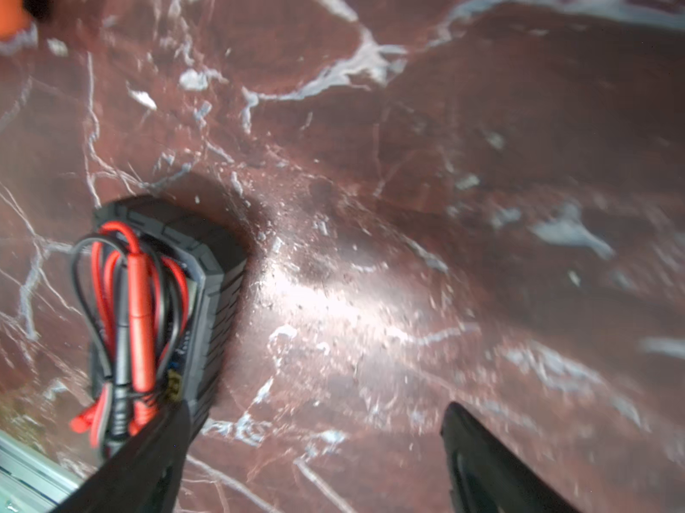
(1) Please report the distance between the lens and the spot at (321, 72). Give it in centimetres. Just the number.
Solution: 11
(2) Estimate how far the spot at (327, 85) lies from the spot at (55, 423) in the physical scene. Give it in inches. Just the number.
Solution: 12
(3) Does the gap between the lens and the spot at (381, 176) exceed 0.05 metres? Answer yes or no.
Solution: Yes.
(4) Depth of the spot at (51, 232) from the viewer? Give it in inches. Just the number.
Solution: 6
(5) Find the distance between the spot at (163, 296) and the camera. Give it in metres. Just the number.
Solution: 0.11
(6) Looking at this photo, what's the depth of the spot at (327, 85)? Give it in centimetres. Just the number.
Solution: 11
